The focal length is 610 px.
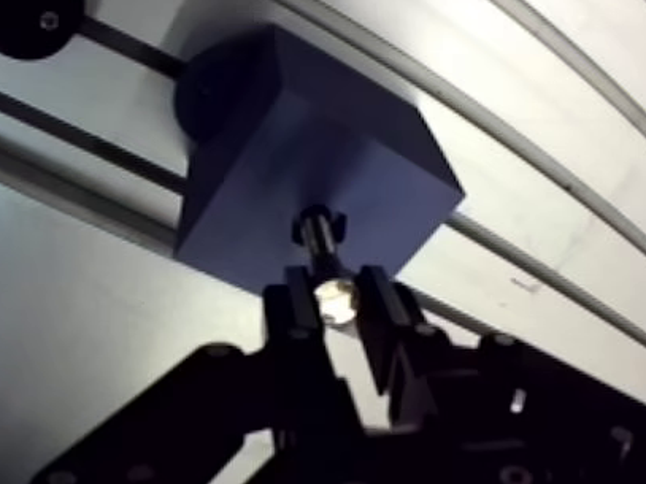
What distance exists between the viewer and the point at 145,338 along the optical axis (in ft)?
1.030

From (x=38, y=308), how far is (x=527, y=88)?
10.47 inches

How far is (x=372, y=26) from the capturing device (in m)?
0.236

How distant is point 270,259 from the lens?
0.702 feet

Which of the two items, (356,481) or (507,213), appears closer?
(356,481)

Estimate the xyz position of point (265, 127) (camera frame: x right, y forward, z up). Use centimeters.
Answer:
(-1.7, 18.3, 3.5)

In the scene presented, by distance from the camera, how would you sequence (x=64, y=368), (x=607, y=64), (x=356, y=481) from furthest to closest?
1. (x=64, y=368)
2. (x=607, y=64)
3. (x=356, y=481)

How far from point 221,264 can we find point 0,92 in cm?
13.1

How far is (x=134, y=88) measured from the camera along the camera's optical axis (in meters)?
0.241

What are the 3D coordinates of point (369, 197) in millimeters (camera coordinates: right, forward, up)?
(15, 203, 15)

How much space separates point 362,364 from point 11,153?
0.220m

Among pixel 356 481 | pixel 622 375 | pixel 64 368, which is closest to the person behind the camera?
pixel 356 481

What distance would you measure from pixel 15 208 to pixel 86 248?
0.040 m

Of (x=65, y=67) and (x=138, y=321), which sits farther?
(x=138, y=321)

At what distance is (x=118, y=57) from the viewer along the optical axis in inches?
9.13

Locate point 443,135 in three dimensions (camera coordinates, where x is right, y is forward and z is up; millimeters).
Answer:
(55, 270, 48)

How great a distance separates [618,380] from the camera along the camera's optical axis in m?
0.403

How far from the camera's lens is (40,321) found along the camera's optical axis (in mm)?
299

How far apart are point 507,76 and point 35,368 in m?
0.297

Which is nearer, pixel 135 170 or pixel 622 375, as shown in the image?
pixel 135 170

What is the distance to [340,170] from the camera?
0.642ft

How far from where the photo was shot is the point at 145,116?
0.818 ft

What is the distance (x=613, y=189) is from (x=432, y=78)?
12.2 centimetres
